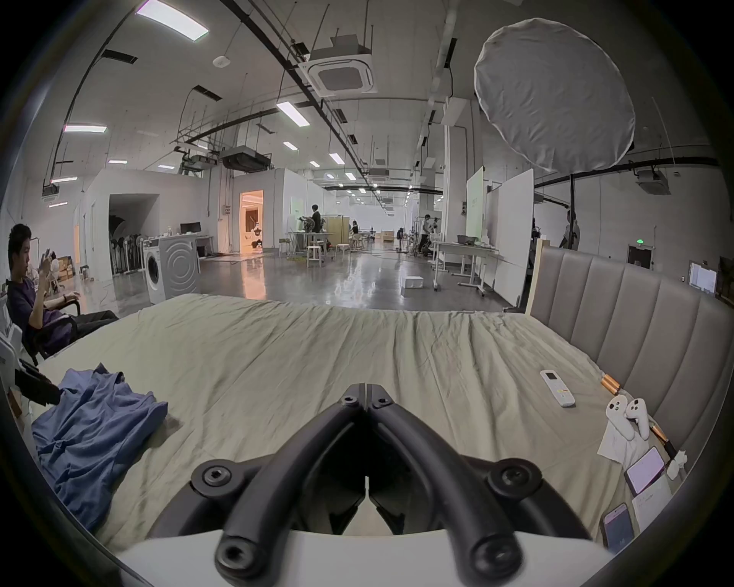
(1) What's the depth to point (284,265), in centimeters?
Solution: Close to 473.7 cm.
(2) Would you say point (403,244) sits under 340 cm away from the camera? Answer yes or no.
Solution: No
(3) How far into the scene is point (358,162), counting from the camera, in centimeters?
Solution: Roughly 710.7 cm from the viewpoint.
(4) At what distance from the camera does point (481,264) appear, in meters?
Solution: Somewhere near 3.607 m.
